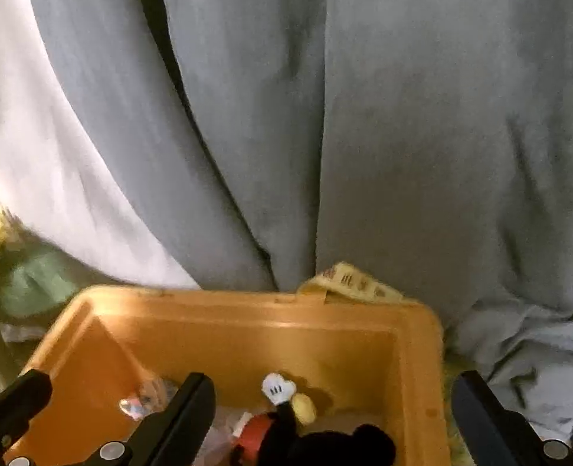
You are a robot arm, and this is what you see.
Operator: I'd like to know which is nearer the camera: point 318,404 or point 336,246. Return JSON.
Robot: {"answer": "point 336,246"}
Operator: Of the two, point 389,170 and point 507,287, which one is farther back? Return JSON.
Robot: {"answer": "point 507,287"}
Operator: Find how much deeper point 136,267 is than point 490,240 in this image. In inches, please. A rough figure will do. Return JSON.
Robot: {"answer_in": 5}
